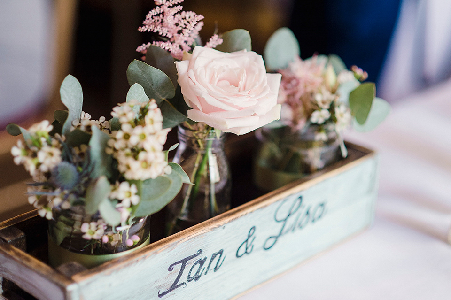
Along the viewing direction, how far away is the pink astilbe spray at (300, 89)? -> roughly 62.2 cm
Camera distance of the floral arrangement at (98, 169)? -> roughly 44.2 cm
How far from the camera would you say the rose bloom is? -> roughly 49.2 cm
